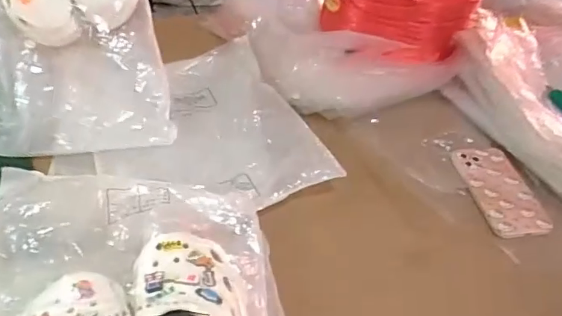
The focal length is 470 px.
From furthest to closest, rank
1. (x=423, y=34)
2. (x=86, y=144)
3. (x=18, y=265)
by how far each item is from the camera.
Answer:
1. (x=423, y=34)
2. (x=86, y=144)
3. (x=18, y=265)

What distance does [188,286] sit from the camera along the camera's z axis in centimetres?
46.1

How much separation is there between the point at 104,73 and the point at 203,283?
1.446ft

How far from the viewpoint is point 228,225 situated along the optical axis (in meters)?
0.571

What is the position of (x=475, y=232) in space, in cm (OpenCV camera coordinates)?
(23.9, 9.3, 59.2)

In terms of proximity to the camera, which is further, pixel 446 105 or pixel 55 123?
pixel 446 105

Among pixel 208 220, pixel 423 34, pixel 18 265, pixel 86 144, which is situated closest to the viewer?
pixel 18 265

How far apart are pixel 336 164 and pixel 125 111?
1.116 feet

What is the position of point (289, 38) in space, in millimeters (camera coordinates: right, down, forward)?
(13, -196, 795)

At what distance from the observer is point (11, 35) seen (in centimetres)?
72.5

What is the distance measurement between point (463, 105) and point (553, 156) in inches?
7.23

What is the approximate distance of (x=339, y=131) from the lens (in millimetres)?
737

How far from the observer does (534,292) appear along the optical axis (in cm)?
52.4

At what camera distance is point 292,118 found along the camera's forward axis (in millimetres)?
730

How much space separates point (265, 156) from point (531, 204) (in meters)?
0.369

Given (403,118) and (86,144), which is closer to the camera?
(86,144)

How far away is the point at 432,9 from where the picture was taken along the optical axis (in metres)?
0.874

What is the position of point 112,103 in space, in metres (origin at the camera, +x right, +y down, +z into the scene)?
(-0.266, -0.085, 0.736)

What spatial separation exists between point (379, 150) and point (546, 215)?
23.7 centimetres

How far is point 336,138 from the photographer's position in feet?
2.397

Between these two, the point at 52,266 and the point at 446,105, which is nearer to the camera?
the point at 52,266

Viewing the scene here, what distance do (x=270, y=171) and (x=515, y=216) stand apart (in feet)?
1.079

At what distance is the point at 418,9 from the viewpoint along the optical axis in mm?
885
